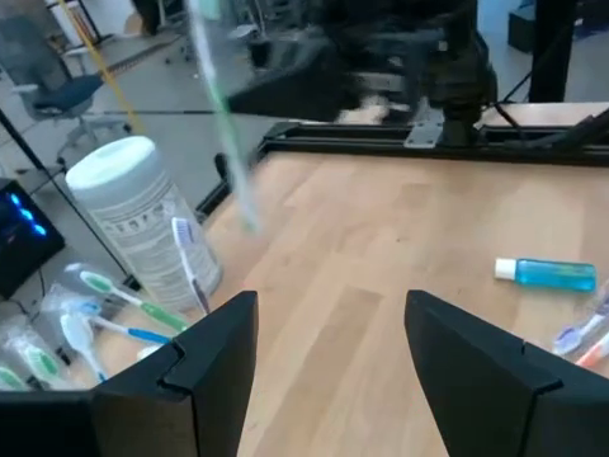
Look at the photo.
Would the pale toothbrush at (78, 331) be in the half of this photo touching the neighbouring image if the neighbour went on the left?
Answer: Yes.
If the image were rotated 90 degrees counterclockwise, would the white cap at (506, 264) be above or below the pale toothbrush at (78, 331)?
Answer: Above.
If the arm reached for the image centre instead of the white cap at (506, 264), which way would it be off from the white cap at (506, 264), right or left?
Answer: Left.
